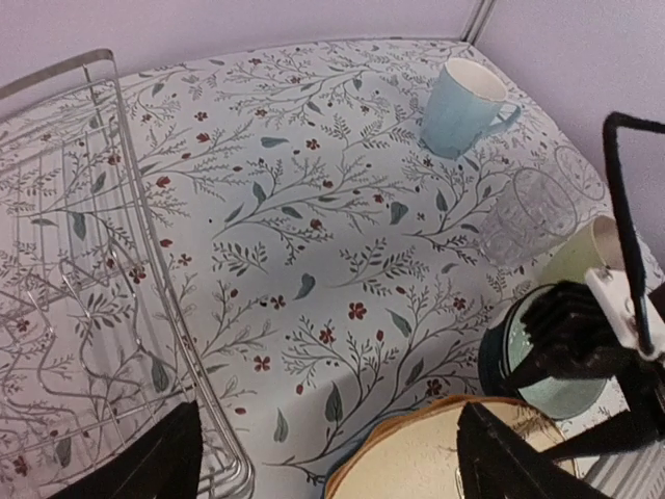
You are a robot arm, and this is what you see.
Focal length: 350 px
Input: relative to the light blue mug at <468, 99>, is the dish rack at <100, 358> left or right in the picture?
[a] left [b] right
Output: a
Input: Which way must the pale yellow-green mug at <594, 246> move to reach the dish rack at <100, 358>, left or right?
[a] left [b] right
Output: a
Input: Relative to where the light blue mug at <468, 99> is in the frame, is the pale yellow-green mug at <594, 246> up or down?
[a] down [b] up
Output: a
